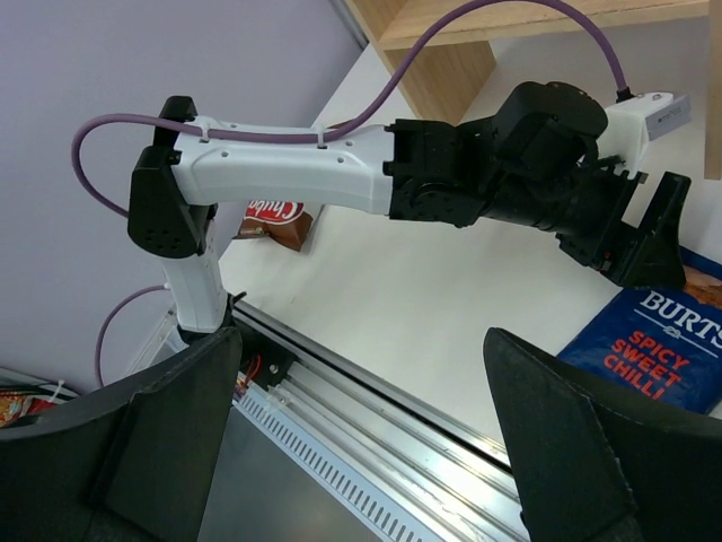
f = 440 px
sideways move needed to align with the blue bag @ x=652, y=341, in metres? Right: 0.273 m.
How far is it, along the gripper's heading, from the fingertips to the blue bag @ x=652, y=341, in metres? Approximately 0.136 m.
